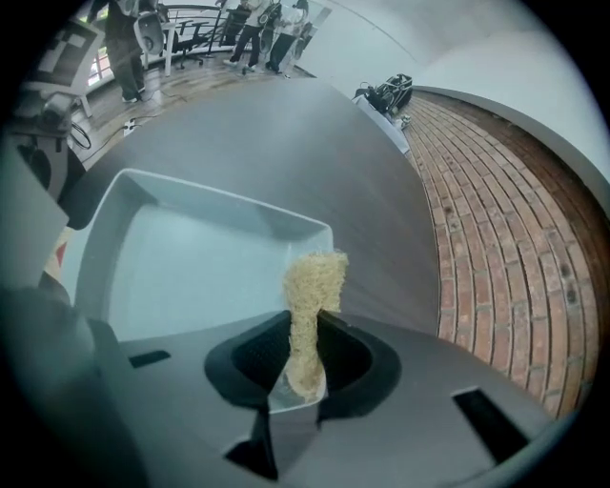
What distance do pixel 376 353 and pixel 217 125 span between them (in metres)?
0.281

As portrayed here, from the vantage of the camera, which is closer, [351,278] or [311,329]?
[311,329]

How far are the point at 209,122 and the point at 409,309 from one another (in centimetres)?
47.6

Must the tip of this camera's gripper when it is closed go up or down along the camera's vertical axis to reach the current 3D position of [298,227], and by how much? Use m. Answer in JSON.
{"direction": "up", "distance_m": 0.066}

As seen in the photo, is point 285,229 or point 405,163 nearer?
point 285,229

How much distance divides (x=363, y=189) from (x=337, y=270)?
0.228 m

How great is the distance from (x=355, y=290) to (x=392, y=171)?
1.432ft

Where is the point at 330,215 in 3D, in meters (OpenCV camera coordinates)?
(0.037, -0.036, 0.199)

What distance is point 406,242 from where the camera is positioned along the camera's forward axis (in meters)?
0.303

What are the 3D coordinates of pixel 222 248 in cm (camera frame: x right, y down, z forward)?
(-7.4, 0.7, 12.1)

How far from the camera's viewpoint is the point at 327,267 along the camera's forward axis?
10.3 centimetres

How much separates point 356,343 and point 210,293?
11.5 cm

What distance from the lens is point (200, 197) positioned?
98 millimetres

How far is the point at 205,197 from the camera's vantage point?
0.098 metres

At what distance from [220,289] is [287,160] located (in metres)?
0.184

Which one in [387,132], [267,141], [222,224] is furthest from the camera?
[387,132]

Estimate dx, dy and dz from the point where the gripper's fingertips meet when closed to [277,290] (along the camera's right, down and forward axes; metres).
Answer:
(-0.019, -0.005, 0.028)

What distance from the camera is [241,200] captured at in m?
0.104

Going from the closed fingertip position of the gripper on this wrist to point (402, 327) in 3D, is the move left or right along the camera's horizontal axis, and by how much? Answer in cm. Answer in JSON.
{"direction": "right", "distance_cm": 19.3}

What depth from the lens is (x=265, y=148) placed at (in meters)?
0.179

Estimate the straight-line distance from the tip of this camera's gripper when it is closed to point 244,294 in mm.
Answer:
48

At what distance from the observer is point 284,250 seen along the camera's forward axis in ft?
0.490

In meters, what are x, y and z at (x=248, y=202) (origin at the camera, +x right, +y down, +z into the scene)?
(-0.044, -0.030, 0.107)

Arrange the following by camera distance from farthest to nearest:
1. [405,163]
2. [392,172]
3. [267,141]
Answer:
[405,163] → [392,172] → [267,141]

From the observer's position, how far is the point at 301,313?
0.098 m

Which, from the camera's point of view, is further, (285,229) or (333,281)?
(285,229)

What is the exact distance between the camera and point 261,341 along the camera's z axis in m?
0.065
